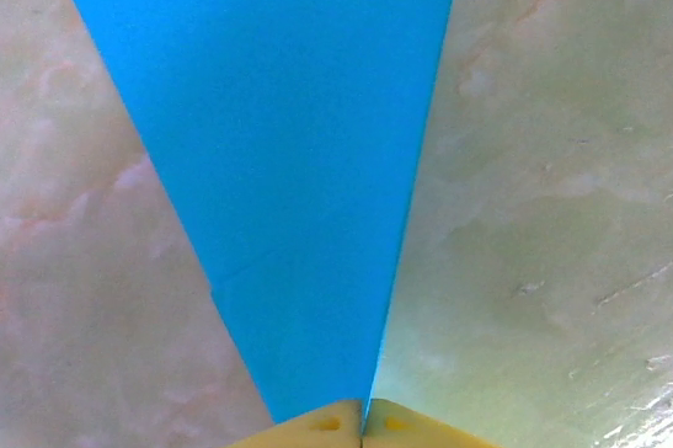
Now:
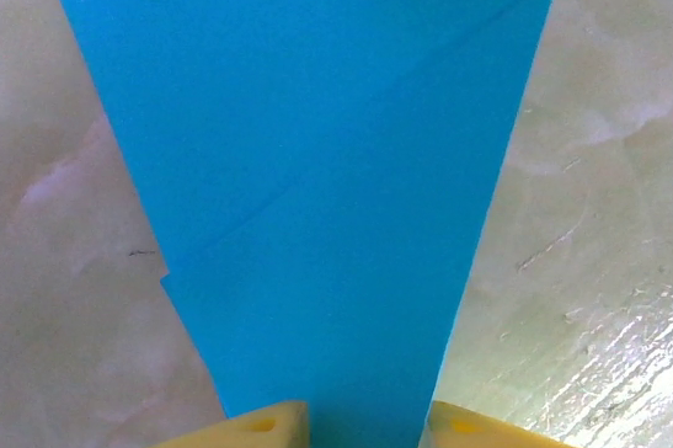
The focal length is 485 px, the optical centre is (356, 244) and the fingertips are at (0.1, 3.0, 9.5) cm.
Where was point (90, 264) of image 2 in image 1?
[167, 251]
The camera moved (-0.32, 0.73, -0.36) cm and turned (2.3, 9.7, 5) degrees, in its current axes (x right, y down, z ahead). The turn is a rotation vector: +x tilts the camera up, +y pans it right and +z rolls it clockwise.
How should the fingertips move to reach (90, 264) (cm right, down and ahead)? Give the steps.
Match in image 1: (167, 251)
Lens distortion: small
Without the rotation = (167, 251) rotated by (-2.3, -9.7, -5) degrees = (67, 294)
Parallax in y = 294 - 264 = 30 px
Pixels from centre = 294 - 244 = 50 px
Depth = (focal length × move down - pixels from centre × move ahead) / parallax = (485 × 0.73 - 50 × (-0.36)) / 30 = (354.05 - (-18)) / 30 = 372.05 / 30 = 12.4 cm
Right of the camera = (x - centre x) × depth / focal length = (90 - 356) × 12.4 / 485 = -6.8 cm
Down from the camera = (y - centre y) × depth / focal length = (264 - 244) × 12.4 / 485 = 0.5 cm
Offset = (right, down, depth) - fingertips = (-6.8, 0.5, 12.4) - (0.1, 3.0, 9.5) = (-6.9, -2.5, 2.9) cm
Would closing now pinch that exact spot? no
